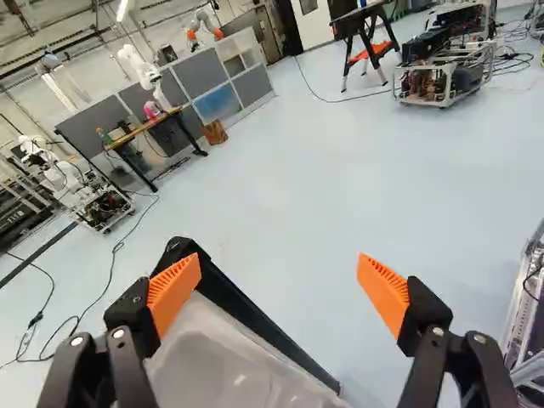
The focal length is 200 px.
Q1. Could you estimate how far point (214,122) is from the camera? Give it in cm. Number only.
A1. 318.9

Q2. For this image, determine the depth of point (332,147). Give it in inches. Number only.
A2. 76.5

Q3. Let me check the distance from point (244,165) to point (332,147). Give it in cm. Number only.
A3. 101.9

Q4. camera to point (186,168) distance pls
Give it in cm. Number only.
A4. 305.7

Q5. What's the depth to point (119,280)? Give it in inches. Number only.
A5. 64.1

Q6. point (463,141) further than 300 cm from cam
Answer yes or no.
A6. no

